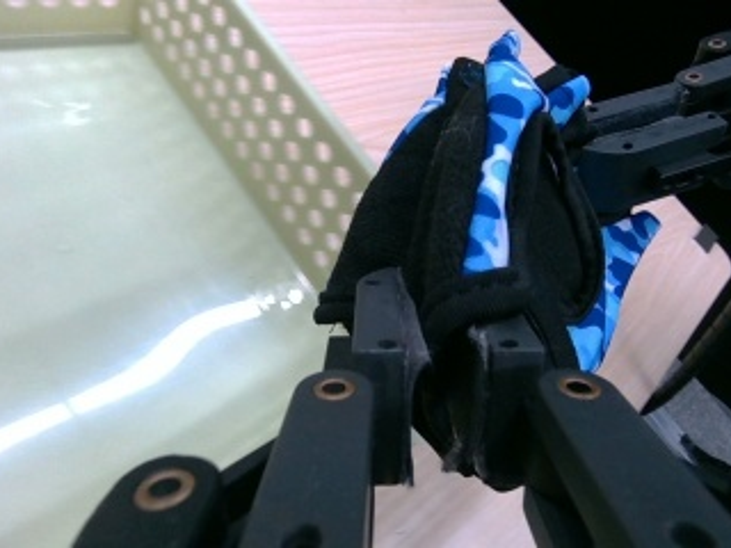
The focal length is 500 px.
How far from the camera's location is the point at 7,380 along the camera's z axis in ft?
0.62

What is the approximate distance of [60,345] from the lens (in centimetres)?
20.4

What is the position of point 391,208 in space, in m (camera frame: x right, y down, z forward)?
(0.006, -0.014, 0.107)

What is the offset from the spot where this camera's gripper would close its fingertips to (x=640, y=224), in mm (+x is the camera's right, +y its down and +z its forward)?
(76, -24, 45)

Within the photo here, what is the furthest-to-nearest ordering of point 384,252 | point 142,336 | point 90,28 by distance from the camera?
point 90,28 → point 142,336 → point 384,252

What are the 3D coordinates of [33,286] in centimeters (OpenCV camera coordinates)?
(-13.8, 0.5, 21.1)

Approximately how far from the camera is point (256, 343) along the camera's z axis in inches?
9.48

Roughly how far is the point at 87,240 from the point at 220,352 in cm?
7.9

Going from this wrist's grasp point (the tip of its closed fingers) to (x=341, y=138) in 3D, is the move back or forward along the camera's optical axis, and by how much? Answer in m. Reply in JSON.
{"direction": "forward", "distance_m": 0.103}

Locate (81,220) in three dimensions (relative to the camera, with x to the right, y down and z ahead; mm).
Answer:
(-132, -25, 235)

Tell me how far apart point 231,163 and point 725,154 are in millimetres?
231

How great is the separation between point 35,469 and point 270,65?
18.9cm

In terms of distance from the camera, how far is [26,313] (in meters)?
0.20

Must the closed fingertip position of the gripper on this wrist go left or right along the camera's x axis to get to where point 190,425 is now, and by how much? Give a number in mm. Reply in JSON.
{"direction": "left", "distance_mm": 87}

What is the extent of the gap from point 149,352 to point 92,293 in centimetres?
3.6

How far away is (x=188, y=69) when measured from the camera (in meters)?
0.28

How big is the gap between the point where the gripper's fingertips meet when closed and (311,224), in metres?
0.15

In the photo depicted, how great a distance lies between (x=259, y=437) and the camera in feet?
0.72

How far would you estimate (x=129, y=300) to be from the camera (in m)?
0.23

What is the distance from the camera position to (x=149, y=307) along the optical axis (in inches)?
8.96

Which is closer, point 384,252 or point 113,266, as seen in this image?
point 384,252

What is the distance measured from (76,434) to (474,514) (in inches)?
7.13

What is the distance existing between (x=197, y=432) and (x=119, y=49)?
0.754ft

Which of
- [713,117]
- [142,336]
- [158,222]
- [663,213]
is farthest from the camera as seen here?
[663,213]

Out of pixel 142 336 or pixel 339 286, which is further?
pixel 142 336

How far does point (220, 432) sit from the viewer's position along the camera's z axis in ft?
0.70

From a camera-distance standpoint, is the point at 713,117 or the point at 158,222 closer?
the point at 713,117
